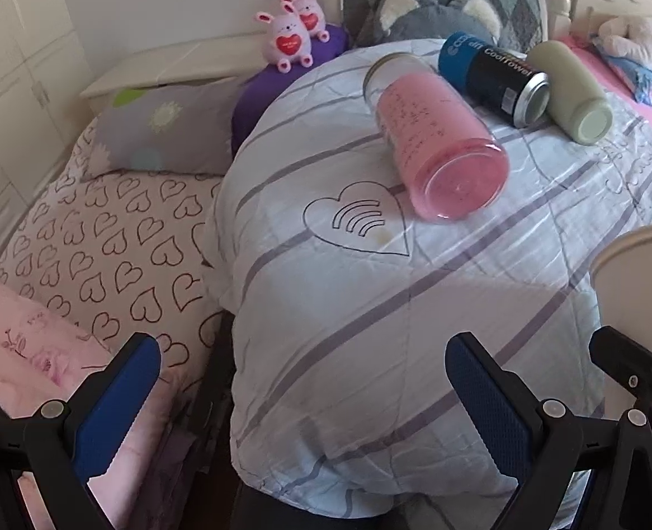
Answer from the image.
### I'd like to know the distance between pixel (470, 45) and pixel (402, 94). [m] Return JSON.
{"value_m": 0.156}

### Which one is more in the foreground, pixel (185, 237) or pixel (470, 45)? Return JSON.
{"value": "pixel (470, 45)"}

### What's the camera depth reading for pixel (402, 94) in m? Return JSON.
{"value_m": 0.207}

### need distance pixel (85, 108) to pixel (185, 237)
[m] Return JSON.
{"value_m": 1.392}

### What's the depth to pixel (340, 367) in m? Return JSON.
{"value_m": 0.171}

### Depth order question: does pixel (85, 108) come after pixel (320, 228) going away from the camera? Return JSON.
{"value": true}

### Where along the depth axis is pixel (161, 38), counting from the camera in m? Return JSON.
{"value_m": 1.221}

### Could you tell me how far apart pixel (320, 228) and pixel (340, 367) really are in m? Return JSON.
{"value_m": 0.087}

